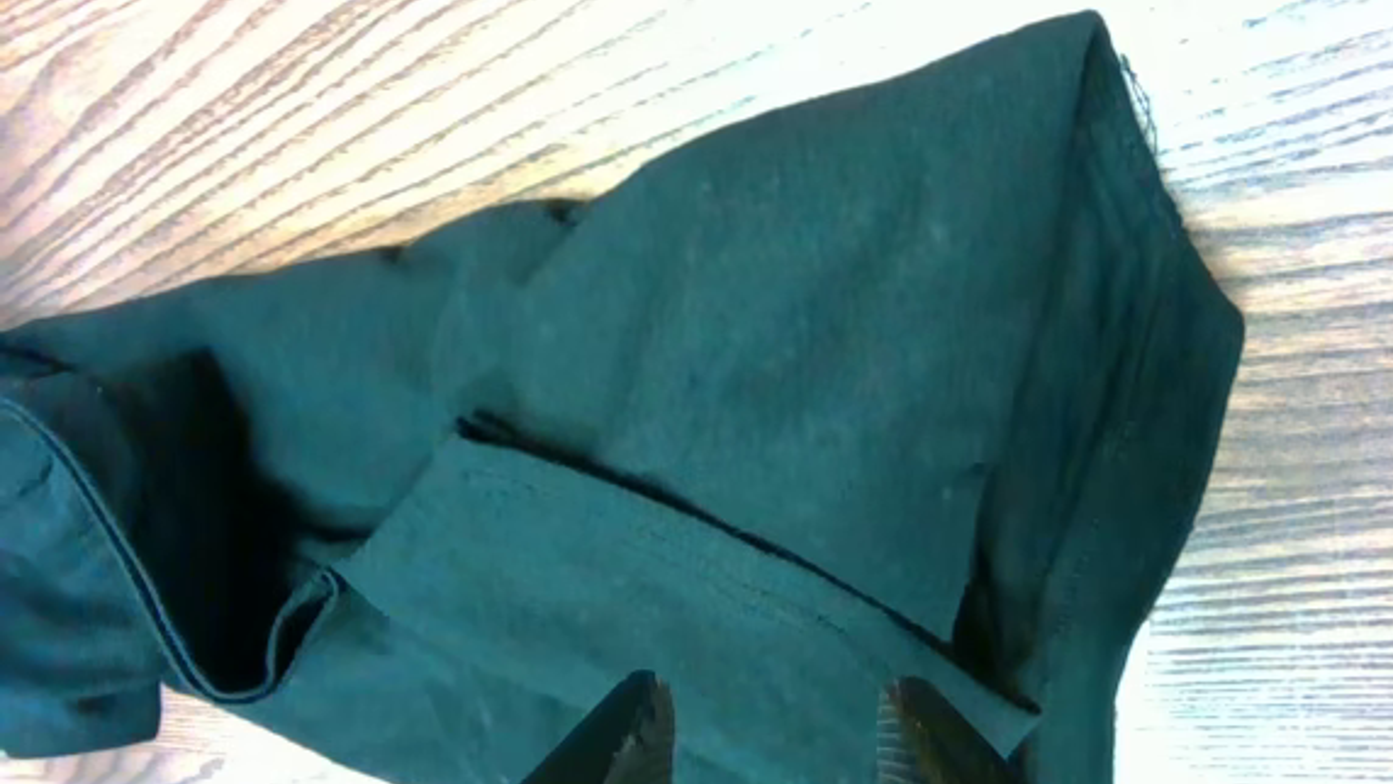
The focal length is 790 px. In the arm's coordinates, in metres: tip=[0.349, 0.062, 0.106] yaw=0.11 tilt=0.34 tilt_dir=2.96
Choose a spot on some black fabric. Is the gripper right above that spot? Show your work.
Black fabric: at (748, 429)
Where the gripper would land: (899, 468)
Offset right in the picture ≈ -0.034 m
Offset up in the picture ≈ 0.005 m
Picture right, in the arm's axes = (cos(yaw), sin(yaw)) = (cos(0.11), sin(0.11)) = (0.994, 0.110)
Picture up, in the arm's axes = (-sin(yaw), cos(yaw)) = (-0.110, 0.994)
Move = offset right * picture right + offset up * picture up = -0.034 * (0.994, 0.110) + 0.005 * (-0.110, 0.994) = (-0.034, 0.001) m
Goal = tip + move = (0.349, 0.062) + (-0.034, 0.001) = (0.315, 0.063) m
Distance to move = sqrt((-0.034)^2 + 0.001^2) = 0.034 m
Lined up (within 0.02 m)? 0.034 >= 0.02, so no
